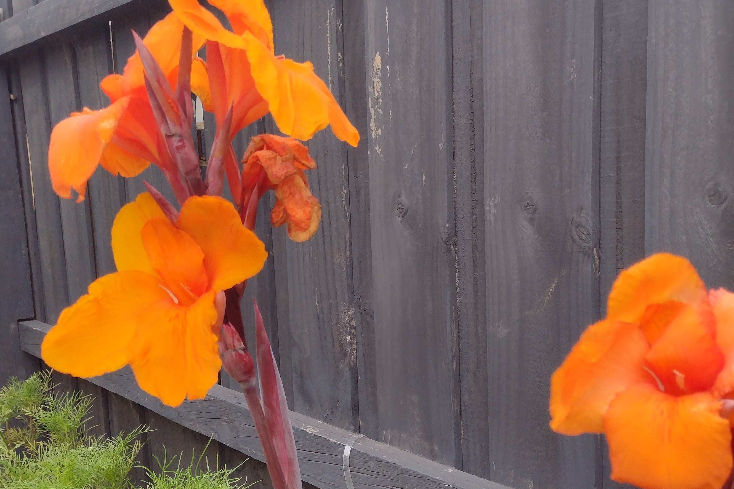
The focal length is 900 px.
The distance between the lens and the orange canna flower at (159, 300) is 43 cm.
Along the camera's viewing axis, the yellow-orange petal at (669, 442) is 34 cm out.
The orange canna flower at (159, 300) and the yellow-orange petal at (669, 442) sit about 24 cm from each other.
